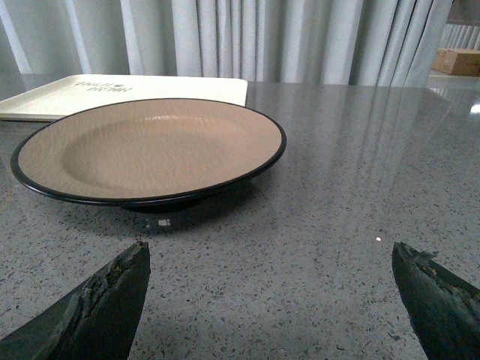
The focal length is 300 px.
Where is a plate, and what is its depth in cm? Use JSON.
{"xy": [151, 146], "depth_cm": 30.7}
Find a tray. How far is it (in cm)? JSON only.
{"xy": [124, 93], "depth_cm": 57.3}
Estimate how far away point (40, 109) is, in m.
0.485
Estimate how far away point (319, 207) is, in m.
0.257
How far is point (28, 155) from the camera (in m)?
0.225
